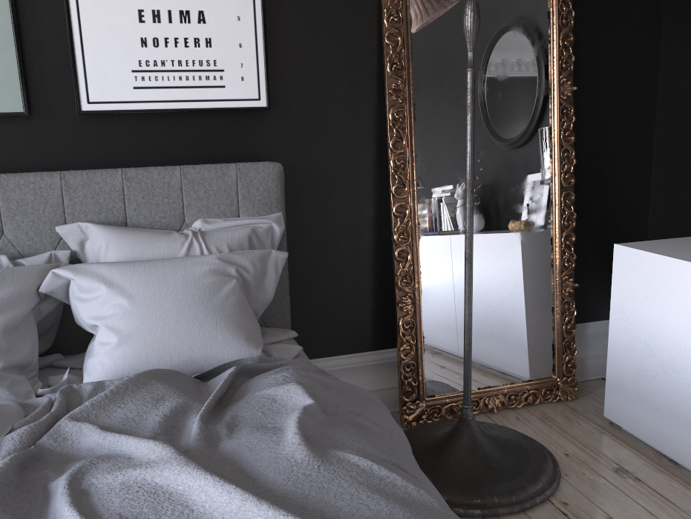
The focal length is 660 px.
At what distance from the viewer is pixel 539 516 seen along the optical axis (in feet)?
8.00

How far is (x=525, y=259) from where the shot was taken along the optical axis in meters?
3.30

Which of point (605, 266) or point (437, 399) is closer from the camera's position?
point (437, 399)

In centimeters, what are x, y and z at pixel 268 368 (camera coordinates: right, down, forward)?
(-26, 37, 224)

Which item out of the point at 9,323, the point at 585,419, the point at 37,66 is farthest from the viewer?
the point at 585,419

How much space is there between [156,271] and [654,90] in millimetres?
2763

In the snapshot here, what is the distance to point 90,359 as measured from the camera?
2.21 meters

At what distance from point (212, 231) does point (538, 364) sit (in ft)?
5.90

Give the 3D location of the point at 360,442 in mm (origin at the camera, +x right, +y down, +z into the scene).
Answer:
(38, 472, 1685)

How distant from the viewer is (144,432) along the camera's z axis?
66.9 inches

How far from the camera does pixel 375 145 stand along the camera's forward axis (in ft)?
10.2

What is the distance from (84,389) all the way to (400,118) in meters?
1.79

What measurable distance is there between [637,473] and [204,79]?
8.02ft

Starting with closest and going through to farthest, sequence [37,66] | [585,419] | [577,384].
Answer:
[37,66], [585,419], [577,384]

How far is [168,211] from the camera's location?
2.72m

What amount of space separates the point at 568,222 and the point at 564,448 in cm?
112

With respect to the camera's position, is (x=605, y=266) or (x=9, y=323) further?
(x=605, y=266)

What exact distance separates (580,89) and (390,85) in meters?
1.07

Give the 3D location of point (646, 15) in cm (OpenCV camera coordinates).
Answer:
(155, -125, 341)

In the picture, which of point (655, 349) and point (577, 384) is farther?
point (577, 384)

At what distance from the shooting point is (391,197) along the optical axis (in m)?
3.06

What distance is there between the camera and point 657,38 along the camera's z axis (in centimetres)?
346

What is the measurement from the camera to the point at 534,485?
8.34ft
